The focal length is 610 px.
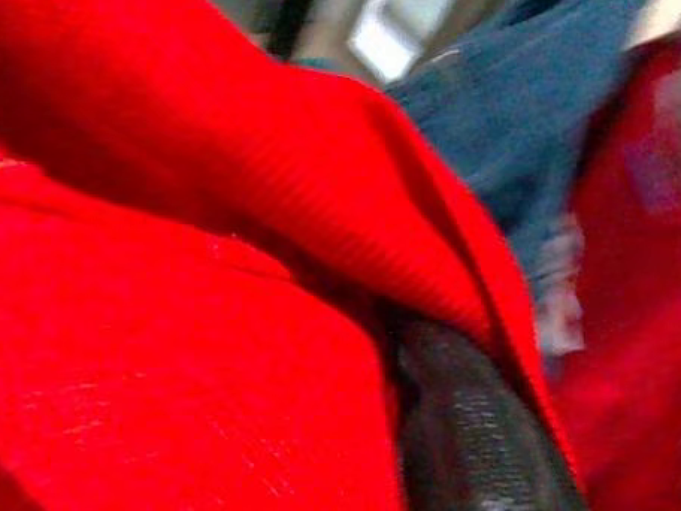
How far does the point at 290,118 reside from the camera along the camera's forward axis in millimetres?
70

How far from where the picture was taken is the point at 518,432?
0.06m

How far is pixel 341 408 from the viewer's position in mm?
64

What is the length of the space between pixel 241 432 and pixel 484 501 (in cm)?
2.4

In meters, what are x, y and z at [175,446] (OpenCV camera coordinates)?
(-0.015, 0.017, 0.052)

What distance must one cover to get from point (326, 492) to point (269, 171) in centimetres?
3.6

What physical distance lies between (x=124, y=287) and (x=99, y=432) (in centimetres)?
1.5

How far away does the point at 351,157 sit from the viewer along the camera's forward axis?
2.89 inches

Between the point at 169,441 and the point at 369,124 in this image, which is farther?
the point at 369,124

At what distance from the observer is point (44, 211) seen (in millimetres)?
61

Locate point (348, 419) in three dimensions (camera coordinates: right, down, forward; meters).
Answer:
(0.001, 0.018, 0.063)

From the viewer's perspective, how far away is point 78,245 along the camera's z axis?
0.06 meters

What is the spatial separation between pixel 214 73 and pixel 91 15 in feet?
0.04

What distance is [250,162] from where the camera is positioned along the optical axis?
0.07 metres

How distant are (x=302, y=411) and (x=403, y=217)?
2.8 centimetres

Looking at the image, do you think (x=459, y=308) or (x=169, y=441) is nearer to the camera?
(x=169, y=441)

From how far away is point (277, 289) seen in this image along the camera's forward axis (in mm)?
73

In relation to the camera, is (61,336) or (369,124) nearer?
(61,336)

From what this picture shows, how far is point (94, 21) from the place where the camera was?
0.202ft

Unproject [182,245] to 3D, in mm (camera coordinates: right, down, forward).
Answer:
(-18, -1, 69)
